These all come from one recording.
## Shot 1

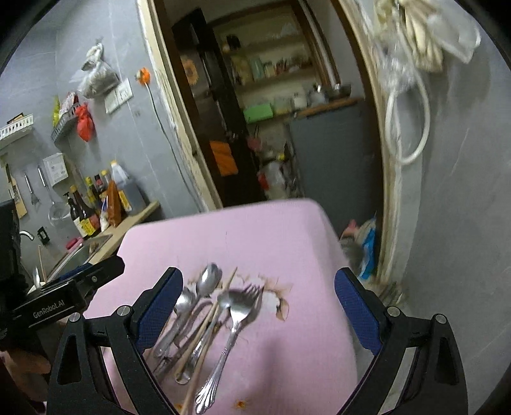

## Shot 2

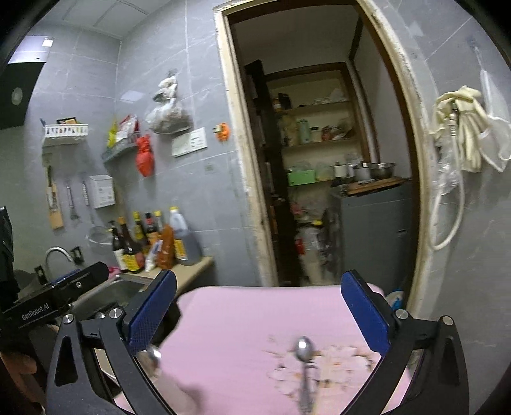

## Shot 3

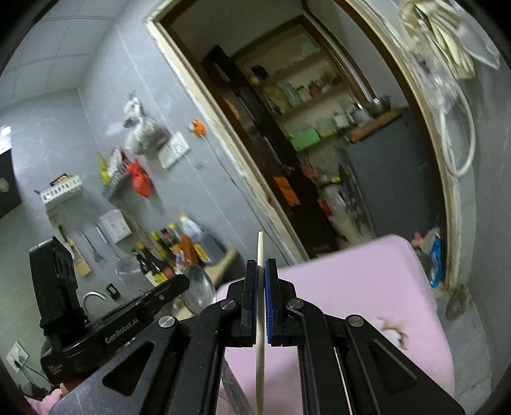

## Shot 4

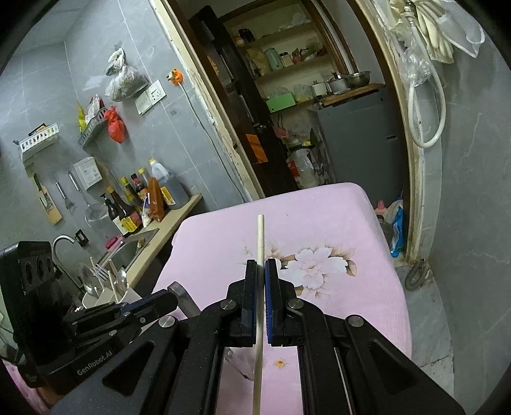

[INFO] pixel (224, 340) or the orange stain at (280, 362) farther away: the orange stain at (280, 362)
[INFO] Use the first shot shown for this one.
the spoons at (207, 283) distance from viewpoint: 272 mm
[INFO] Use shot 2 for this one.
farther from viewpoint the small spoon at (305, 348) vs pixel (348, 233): pixel (348, 233)
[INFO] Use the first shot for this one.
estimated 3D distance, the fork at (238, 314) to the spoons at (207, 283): 77 mm
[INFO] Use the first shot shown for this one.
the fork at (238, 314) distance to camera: 217 mm
